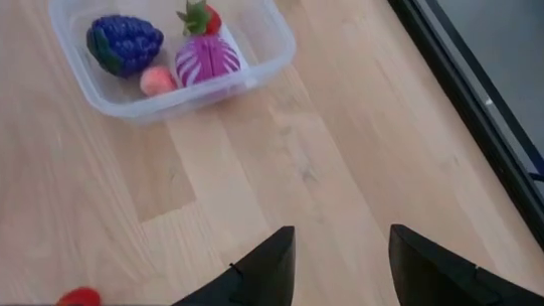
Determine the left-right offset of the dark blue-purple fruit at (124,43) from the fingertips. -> About 16.1cm to the left.
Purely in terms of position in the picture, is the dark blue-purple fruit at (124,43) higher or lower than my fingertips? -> In the picture, the dark blue-purple fruit at (124,43) appears higher than the fingertips.
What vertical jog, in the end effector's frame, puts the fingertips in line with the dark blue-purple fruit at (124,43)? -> You'd move 6.9cm up.
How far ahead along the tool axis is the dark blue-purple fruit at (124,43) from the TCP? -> Approx. 18.7cm.
